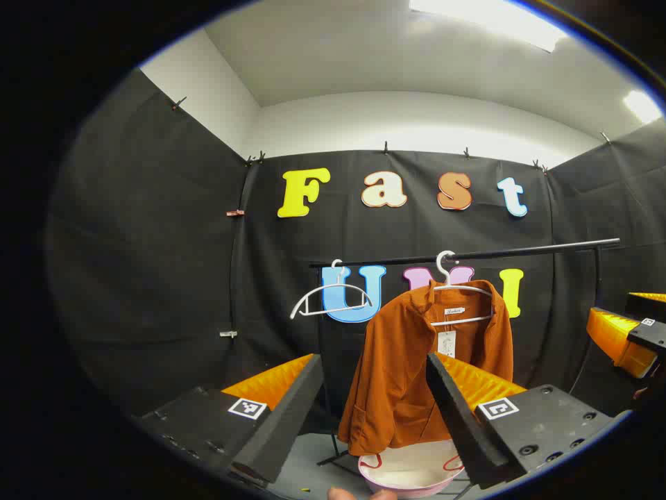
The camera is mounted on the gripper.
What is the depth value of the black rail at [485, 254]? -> Its depth is about 40.5 centimetres.
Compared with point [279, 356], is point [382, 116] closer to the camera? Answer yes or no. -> No
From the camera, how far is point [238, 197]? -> About 121.9 centimetres.
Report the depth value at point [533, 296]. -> Roughly 80.4 centimetres.
